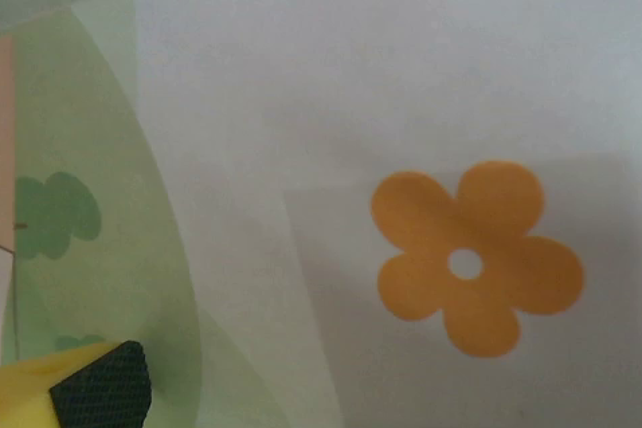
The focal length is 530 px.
What is the distance that the fingertips are from the orange flower at 474,259? Use millimetres.
About 37 mm straight-line.
